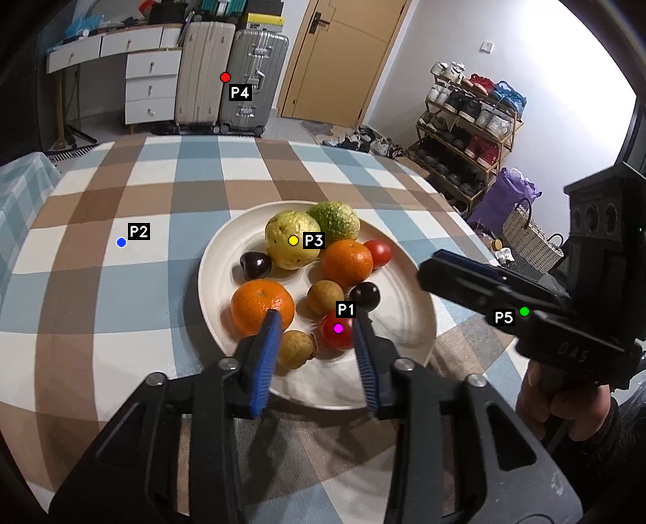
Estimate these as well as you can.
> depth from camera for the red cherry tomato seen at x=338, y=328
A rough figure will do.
The red cherry tomato seen at x=338, y=328 sits about 18 cm away.
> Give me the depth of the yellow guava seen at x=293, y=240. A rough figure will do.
I'd say 21 cm.
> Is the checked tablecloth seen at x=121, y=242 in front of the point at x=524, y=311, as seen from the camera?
No
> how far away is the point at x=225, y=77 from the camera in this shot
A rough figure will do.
127 cm from the camera.
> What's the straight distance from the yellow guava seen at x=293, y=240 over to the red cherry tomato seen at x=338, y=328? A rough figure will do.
Roughly 8 cm.
